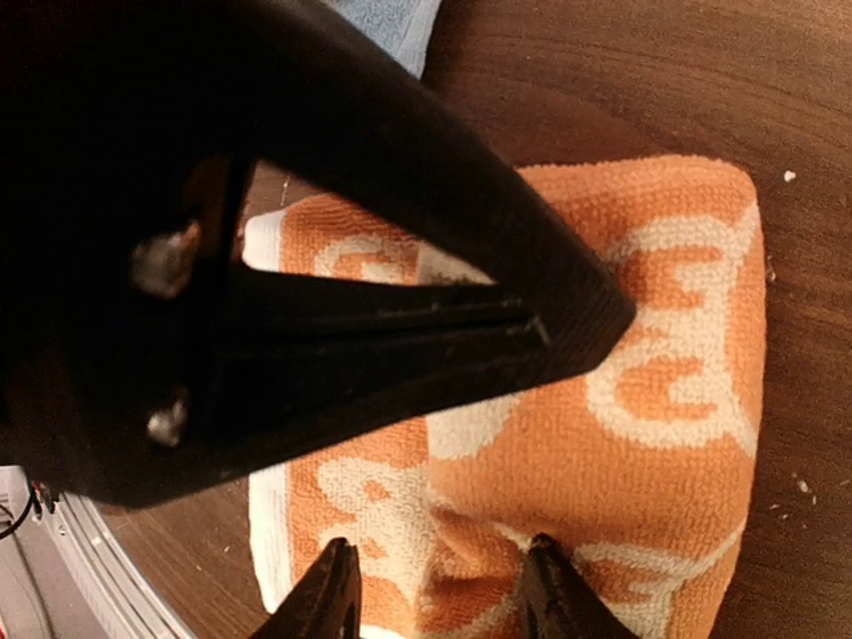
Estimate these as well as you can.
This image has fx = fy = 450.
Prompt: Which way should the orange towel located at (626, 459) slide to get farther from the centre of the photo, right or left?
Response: right

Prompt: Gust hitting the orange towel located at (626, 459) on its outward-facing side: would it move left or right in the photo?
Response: left

